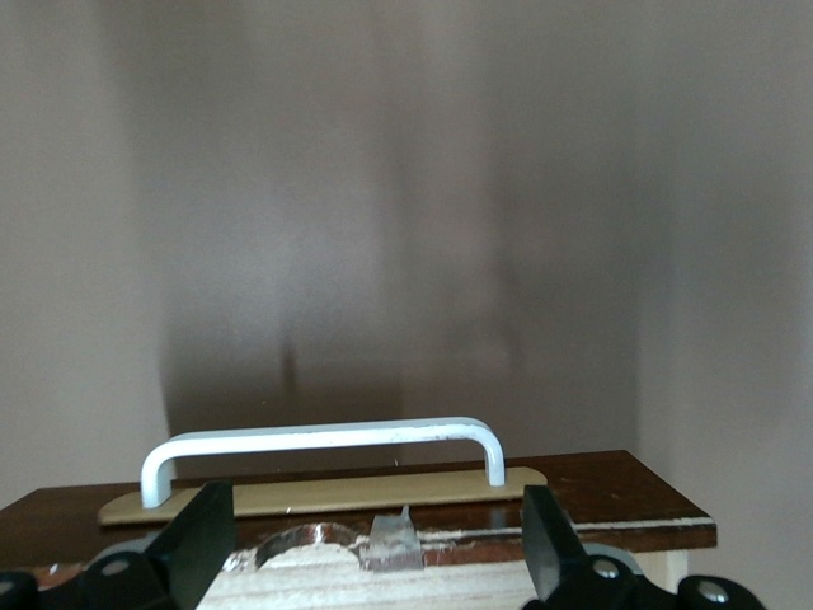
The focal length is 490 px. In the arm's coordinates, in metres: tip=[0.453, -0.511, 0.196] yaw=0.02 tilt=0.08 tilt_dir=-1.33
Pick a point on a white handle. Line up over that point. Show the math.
White handle: pixel (436, 428)
Spot straight below the gripper: (386, 419)
Error right in the image ≈ 0.024 m
Error up in the image ≈ -0.003 m
Image right, in the arm's axes = (cos(yaw), sin(yaw)) = (cos(0.02), sin(0.02)) = (1.000, 0.020)
Image up, in the arm's axes = (-sin(yaw), cos(yaw)) = (-0.020, 1.000)
Move = error right * image right + error up * image up = 0.024 * (1.000, 0.020) + (-0.003) * (-0.020, 1.000) = (0.024, -0.003) m
Goal = tip + move = (0.453, -0.511) + (0.024, -0.003) = (0.477, -0.514) m
Distance to move = sqrt(0.024^2 + (-0.003)^2) = 0.024 m
Lined up before the move (within 0.02 m)? 0.024 >= 0.02, so no
